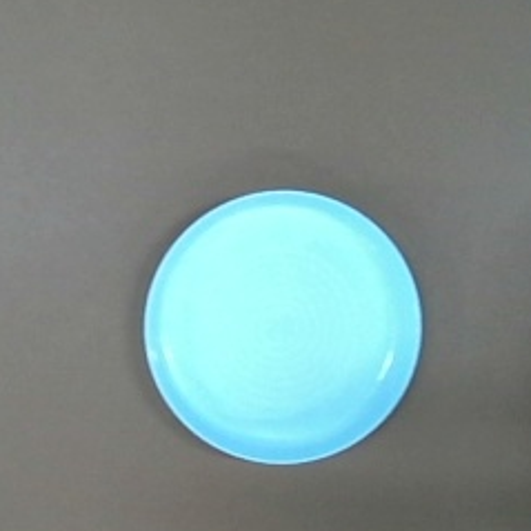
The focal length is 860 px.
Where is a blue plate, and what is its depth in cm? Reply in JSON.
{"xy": [283, 325], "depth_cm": 59.9}
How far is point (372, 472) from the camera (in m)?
0.607
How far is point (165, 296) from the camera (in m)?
0.596
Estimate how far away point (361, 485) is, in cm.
60.8
